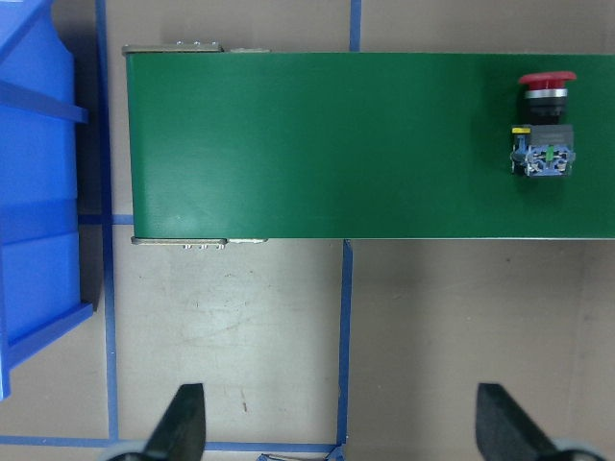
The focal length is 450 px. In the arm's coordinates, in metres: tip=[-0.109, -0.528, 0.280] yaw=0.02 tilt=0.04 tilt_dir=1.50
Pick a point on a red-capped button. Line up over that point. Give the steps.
Red-capped button: at (545, 81)
Going straight down, the gripper lands at: (323, 269)
Error right in the picture ~ 0.172 m
Error up in the picture ~ 0.158 m
Picture right, in the arm's axes = (cos(yaw), sin(yaw)) = (cos(0.02), sin(0.02)) = (1.000, 0.020)
Picture up, in the arm's axes = (-sin(yaw), cos(yaw)) = (-0.020, 1.000)
Move = error right * picture right + error up * picture up = 0.172 * (1.000, 0.020) + 0.158 * (-0.020, 1.000) = (0.169, 0.161) m
New position = tip + move = (-0.109, -0.528) + (0.169, 0.161) = (0.060, -0.367) m
Length of the move = sqrt(0.169**2 + 0.161**2) = 0.233 m
Already lined up (within 0.02 m)? 0.233 >= 0.02, so no
